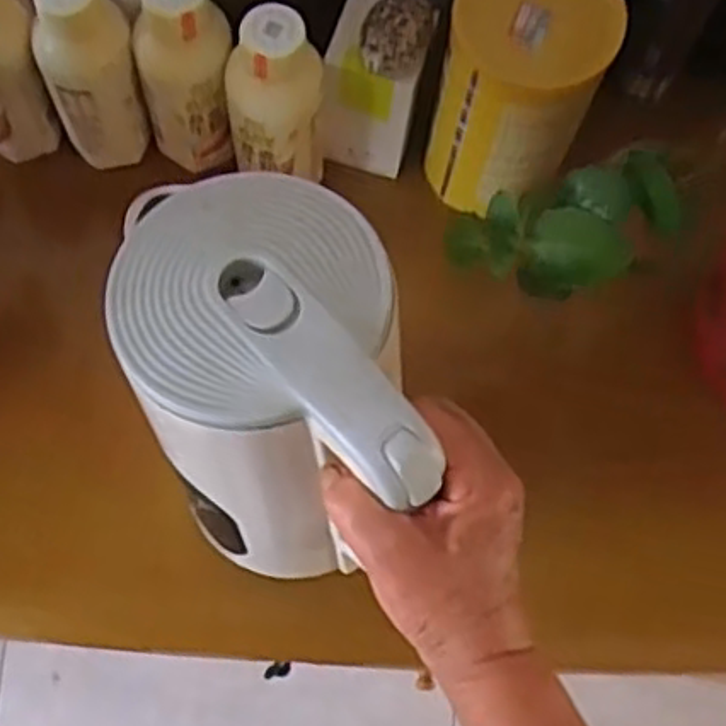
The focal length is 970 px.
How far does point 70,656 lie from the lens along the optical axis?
119.5cm

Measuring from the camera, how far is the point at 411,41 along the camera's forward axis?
612 millimetres

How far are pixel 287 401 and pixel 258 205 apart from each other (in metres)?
0.097

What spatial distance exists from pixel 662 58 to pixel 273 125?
29.6 centimetres

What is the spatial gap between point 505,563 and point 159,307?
187mm

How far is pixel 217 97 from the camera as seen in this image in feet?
2.115

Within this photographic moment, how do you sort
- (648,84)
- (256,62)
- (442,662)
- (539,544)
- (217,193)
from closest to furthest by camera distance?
(442,662) < (217,193) < (256,62) < (539,544) < (648,84)

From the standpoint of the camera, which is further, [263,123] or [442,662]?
[263,123]

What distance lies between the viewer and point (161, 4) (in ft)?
1.930

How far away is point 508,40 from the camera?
0.594m

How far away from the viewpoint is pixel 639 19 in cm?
71.1

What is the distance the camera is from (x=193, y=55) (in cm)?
60.9

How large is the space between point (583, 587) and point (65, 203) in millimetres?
525

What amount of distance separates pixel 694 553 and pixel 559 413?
197mm

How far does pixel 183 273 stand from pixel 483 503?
0.167m

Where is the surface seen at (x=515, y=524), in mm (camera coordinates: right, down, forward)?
(66, 70, 418)

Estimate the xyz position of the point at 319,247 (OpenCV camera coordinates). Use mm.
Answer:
(-20, -51, 437)

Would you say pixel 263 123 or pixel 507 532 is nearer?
pixel 507 532

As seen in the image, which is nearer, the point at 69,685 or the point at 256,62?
the point at 256,62

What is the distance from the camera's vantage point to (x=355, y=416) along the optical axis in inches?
15.68

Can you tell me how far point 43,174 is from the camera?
2.658 feet

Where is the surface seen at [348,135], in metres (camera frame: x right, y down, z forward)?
(-0.011, -0.163, 0.709)

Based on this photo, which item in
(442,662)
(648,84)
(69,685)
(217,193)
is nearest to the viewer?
(442,662)
